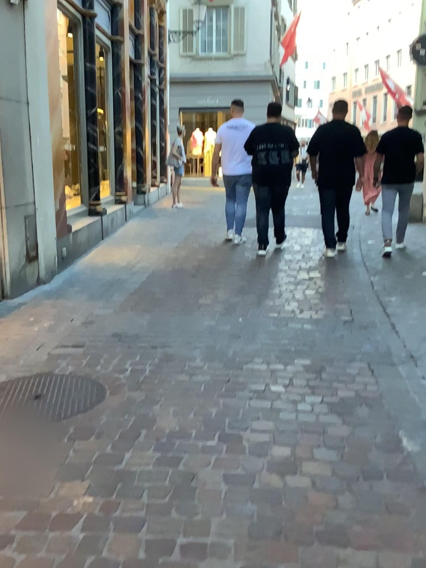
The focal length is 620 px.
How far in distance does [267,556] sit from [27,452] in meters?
1.17

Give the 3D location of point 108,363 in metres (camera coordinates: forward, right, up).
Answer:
(3.64, -0.62, -0.47)

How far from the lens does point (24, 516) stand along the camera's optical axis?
2.11m

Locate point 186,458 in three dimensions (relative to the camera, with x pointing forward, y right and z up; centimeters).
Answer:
(249, -11, -70)

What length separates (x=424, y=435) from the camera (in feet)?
8.89

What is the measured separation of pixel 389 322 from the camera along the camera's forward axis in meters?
4.40

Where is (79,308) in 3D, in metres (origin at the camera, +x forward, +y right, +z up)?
(4.83, -1.05, -0.19)

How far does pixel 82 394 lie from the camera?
10.4 feet

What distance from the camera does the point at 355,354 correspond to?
12.3 feet

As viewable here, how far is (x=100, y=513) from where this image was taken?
2.11m

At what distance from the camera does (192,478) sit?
233cm

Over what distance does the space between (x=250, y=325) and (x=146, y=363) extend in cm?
98

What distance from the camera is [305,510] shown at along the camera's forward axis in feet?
7.01

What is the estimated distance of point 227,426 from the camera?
277 centimetres

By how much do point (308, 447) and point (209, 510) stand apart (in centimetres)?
62
